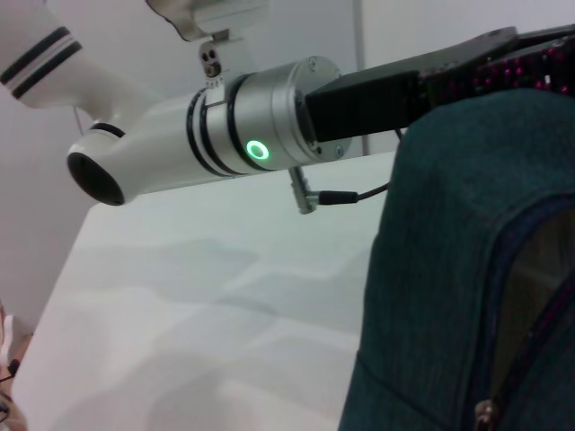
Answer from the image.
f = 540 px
Does point x=280, y=312 sit beyond the 30 centimeters mark from the camera? Answer: Yes.
What's the depth to point x=398, y=48, in centimetres? Answer: ~96.3 centimeters.
Which sits further from the lens, point x=229, y=316 or point x=172, y=225? Answer: Point x=172, y=225.
what is distance of point x=305, y=336 to the camera
Report lengths in centimetres. Answer: ~38.8 centimeters.
What's the range from the camera to point x=166, y=44, in centimetres? Answer: ~106.6 centimeters.
Along the viewing direction, how far away is point x=54, y=161, in centimetres? Answer: ~121.1 centimeters.
